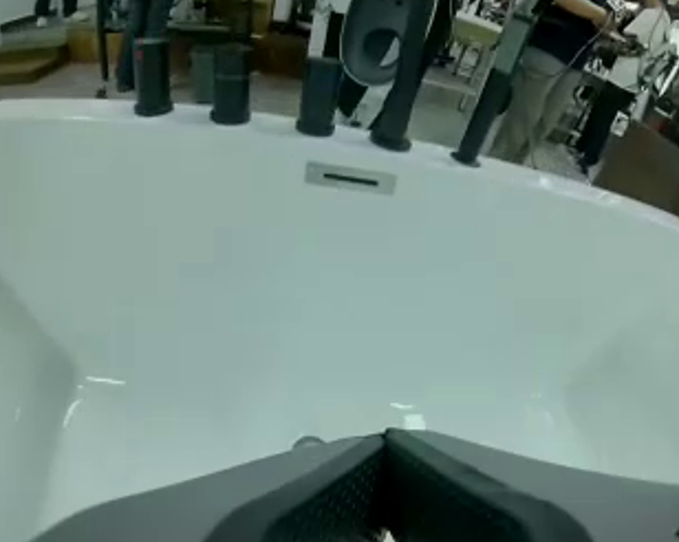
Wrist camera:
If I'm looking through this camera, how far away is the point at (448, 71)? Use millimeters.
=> approximately 2530 mm
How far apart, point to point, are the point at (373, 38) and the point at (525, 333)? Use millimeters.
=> approximately 1215 mm
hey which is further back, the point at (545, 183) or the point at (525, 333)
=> the point at (525, 333)
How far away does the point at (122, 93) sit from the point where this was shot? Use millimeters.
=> approximately 1814 mm
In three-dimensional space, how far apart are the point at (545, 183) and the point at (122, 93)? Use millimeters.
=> approximately 2424 mm
